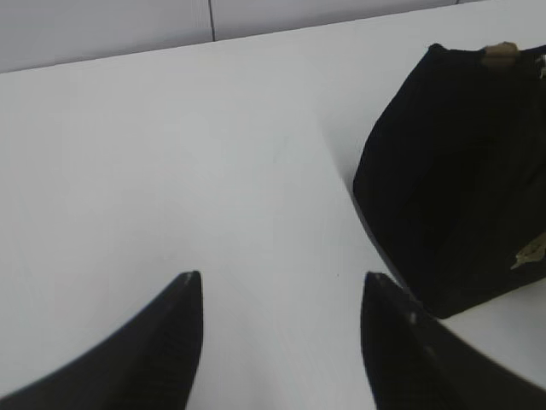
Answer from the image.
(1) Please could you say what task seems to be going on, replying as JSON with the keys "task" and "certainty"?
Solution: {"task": "possibly approaching or handling a black, cloth-like item on a white surface", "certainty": "low"}
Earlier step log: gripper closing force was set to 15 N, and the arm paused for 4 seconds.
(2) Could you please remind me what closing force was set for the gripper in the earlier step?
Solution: 15 N
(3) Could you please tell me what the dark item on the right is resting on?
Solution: The dark item is resting on a plain white surface.
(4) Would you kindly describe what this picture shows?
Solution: A close view of a pale surface shows a black, cloth-like item with tan patches at the right, and two dark, blurry gripper fingers at the bottom edge.
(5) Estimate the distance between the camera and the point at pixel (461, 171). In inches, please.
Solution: About 9.9 inches.
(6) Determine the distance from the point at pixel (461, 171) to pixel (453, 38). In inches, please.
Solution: About 15.0 inches.
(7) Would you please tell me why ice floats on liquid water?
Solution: Ice floats because it is less dense than liquid water.
